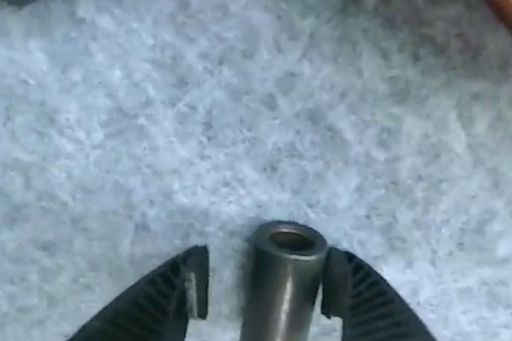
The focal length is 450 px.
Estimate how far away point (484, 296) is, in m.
0.12
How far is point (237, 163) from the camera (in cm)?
10.6
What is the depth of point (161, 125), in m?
0.10
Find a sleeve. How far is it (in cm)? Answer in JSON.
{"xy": [281, 313], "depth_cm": 10.9}
